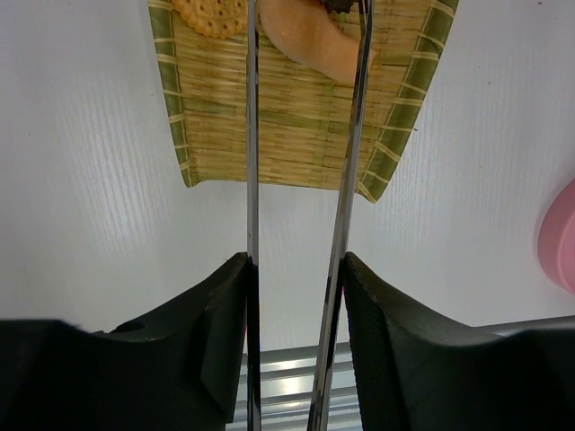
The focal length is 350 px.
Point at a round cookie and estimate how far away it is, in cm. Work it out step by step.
Location: (216, 18)
Endpoints: (184, 19), (246, 19)
Apparent size = 246 - 184 = 62 px
True size ~ 3.5 cm
Depth = focal length * true size / apparent size = 350 * 3.5 / 62 = 19.8 cm
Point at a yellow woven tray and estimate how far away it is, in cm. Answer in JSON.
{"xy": [304, 108], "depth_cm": 21.8}
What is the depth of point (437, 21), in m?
0.195
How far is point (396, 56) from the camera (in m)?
0.211
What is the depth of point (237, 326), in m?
0.119
